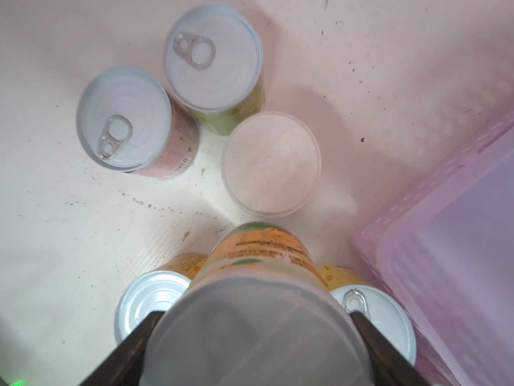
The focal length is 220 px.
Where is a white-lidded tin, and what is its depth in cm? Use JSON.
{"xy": [137, 131], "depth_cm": 17.0}
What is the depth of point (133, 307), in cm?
16.7
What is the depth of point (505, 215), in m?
0.21
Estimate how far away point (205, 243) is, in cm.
22.3
